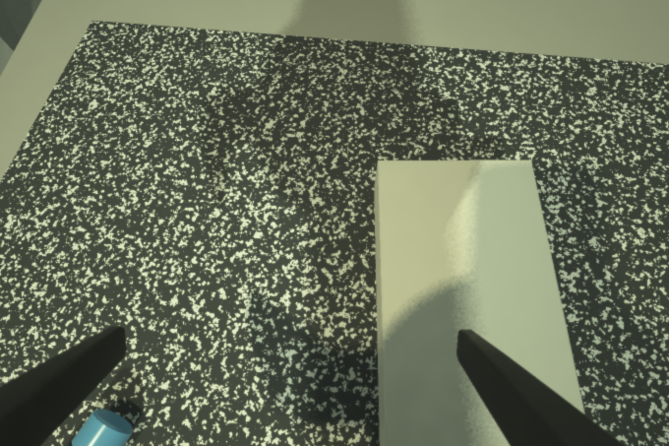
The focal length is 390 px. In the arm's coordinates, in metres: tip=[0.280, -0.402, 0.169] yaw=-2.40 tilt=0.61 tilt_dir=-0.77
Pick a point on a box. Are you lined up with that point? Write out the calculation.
Box: pixel (447, 284)
Spot straight below the gripper: (309, 365)
Gap right in the picture ≈ 0.058 m
Gap up in the picture ≈ 0.029 m
Picture right, in the arm's axes = (cos(yaw), sin(yaw)) = (cos(-2.40), sin(-2.40)) = (-0.737, -0.675)
Picture up, in the arm's axes = (-sin(yaw), cos(yaw)) = (0.675, -0.737)
Move = gap right × picture right + gap up × picture up = 0.058 × (-0.737, -0.675) + 0.029 × (0.675, -0.737) = (-0.023, -0.061) m
New position = tip + move = (0.280, -0.402) + (-0.023, -0.061) = (0.257, -0.463) m
Length of the move = √((-0.023)² + (-0.061)²) = 0.065 m
Lined up (within 0.02 m)? 0.065 ≥ 0.02, so no
